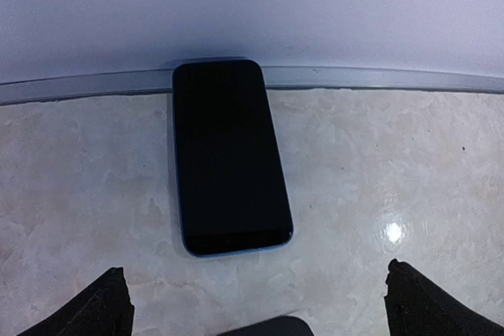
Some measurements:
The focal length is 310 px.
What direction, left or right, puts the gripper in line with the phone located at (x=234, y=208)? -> left
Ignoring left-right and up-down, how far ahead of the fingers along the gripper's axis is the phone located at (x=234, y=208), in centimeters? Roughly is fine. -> 9 cm
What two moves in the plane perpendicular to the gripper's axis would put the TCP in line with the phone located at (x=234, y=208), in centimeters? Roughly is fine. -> 1 cm left, 4 cm down
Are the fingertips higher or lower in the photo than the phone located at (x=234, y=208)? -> lower
